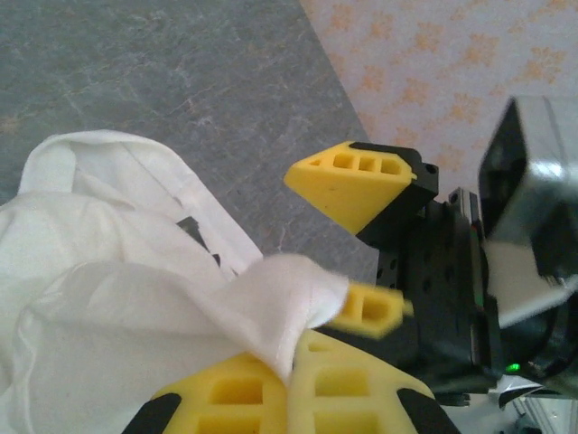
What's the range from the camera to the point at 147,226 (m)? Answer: Its depth is about 0.308 metres.
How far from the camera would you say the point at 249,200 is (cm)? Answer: About 46.2 centimetres.
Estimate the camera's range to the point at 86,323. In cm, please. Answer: I'd say 22.0 centimetres.
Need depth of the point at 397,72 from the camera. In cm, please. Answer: It's roughly 68.2 centimetres from the lens.
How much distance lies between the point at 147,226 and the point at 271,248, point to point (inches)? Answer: They're about 7.3 inches apart.
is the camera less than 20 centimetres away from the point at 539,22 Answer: Nope
